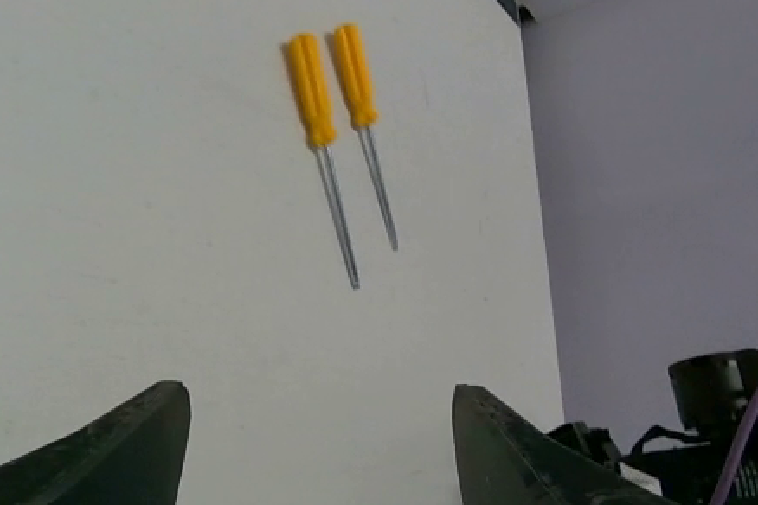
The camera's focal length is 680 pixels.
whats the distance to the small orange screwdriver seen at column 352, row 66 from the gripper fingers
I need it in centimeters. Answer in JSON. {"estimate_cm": 37.1}
